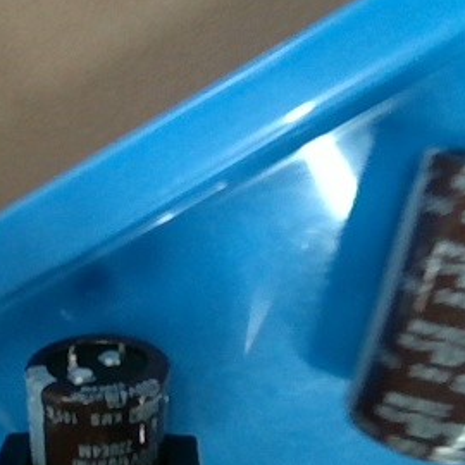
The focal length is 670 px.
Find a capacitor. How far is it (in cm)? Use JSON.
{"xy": [97, 453], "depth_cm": 13.1}
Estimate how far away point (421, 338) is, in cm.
13.2
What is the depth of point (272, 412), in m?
0.16
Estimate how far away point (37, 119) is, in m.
0.14
